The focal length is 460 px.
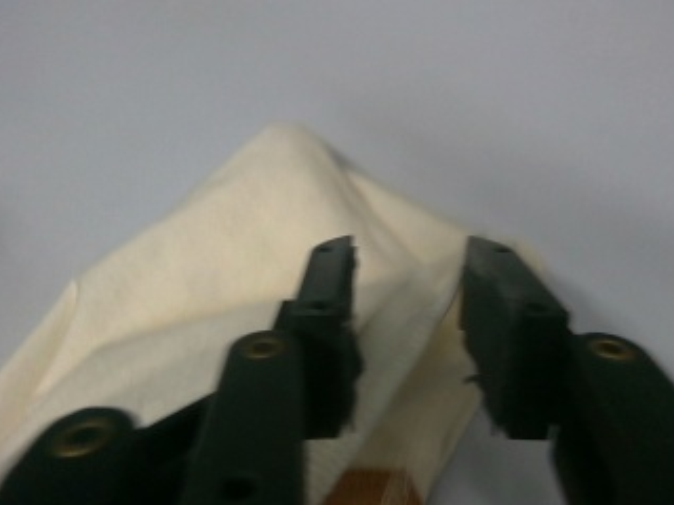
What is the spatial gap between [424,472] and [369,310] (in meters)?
0.05

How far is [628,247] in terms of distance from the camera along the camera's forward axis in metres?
0.14

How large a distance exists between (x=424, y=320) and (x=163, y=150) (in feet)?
0.44

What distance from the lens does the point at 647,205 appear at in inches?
5.79

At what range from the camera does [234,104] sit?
0.20 metres

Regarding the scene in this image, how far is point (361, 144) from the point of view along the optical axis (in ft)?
0.59

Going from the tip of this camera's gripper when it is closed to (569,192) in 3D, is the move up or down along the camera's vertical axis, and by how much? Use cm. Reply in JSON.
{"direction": "up", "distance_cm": 2.7}

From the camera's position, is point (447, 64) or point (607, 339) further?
point (447, 64)

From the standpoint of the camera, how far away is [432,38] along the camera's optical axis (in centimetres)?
19.5

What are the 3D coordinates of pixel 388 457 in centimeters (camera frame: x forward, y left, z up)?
(11.3, -1.3, -5.1)

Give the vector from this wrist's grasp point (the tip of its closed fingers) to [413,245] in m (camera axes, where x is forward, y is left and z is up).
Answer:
(0.044, -0.011, 0.009)

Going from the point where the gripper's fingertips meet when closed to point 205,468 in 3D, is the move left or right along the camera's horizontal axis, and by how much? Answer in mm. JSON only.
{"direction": "left", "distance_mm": 30}

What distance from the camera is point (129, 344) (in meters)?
0.16

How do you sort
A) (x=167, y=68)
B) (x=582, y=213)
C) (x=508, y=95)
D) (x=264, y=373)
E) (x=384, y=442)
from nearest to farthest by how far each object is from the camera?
(x=264, y=373), (x=384, y=442), (x=582, y=213), (x=508, y=95), (x=167, y=68)

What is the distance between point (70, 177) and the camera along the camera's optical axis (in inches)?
7.98

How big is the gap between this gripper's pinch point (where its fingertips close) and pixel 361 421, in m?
0.04

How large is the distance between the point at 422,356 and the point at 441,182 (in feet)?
0.22

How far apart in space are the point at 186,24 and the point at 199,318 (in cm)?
15.5

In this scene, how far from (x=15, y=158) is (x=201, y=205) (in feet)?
0.33

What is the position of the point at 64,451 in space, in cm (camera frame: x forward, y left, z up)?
(5.7, 3.3, -2.4)

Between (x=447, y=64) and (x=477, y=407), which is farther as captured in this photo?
(x=447, y=64)

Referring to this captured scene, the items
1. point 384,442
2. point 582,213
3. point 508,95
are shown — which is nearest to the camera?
point 384,442

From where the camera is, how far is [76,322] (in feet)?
0.56

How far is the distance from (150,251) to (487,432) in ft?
0.44

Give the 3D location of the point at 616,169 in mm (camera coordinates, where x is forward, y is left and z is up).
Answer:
(154, -98, 29)

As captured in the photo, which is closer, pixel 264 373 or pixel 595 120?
pixel 264 373

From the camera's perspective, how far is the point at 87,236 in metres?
0.19
